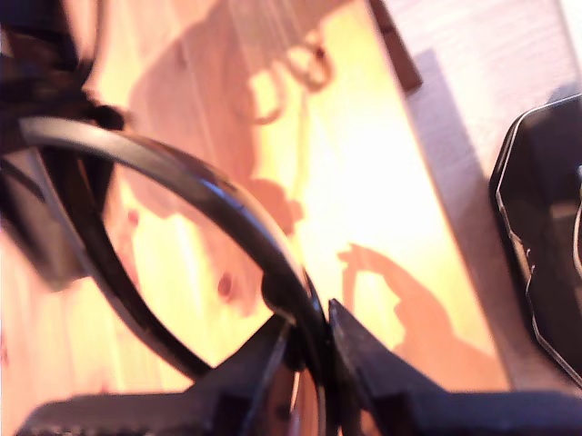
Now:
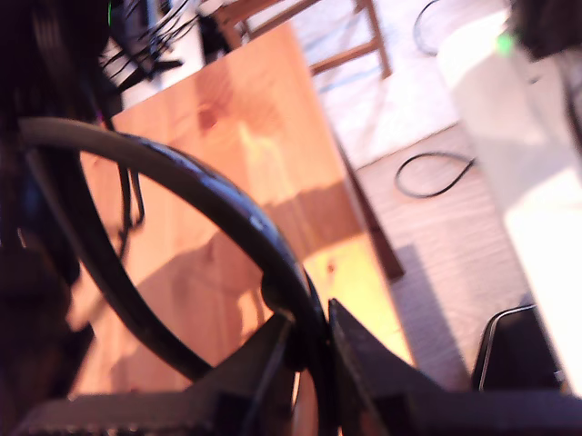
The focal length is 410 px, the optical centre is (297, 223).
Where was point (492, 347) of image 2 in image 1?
[513, 148]
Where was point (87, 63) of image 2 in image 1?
moved
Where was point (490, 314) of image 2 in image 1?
[514, 116]
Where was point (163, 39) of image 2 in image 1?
out of view
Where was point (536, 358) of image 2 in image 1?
[559, 155]
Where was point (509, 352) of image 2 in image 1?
[531, 152]
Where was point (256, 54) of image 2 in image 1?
out of view
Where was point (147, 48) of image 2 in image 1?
out of view
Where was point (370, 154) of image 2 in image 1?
out of view
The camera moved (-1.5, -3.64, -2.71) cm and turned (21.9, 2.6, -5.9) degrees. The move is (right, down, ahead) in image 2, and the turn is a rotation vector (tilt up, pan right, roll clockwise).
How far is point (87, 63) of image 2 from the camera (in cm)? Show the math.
Match in image 1: it moved, so can't triangulate
Depth by eye ≈ 18.3 cm
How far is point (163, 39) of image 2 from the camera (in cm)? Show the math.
Match in image 1: out of view, so can't triangulate
Depth by eye ≈ 124.9 cm
